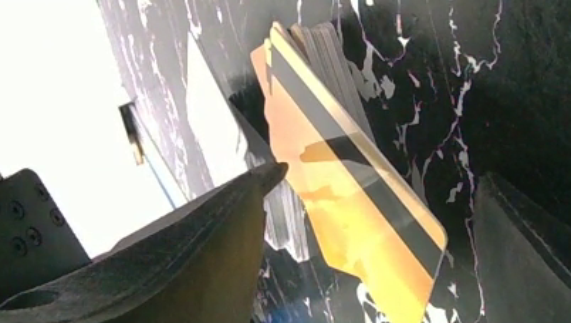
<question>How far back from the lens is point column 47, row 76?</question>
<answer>~75.6 centimeters</answer>
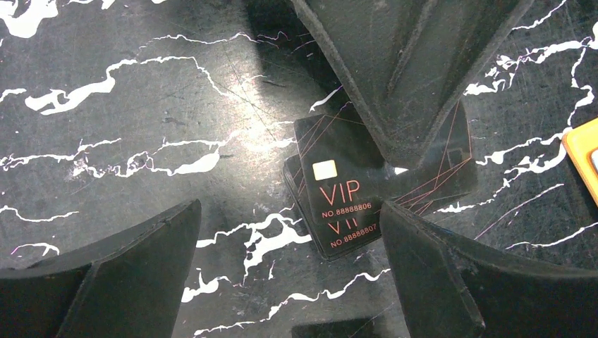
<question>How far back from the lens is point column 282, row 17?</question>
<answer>~17.0 centimeters</answer>
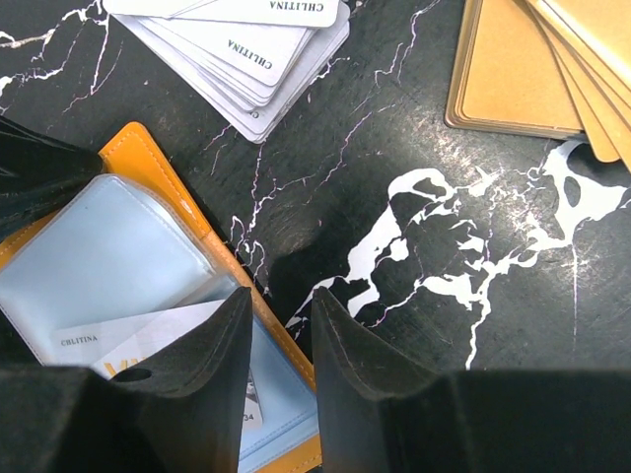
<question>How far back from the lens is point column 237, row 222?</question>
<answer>~17.1 centimeters</answer>
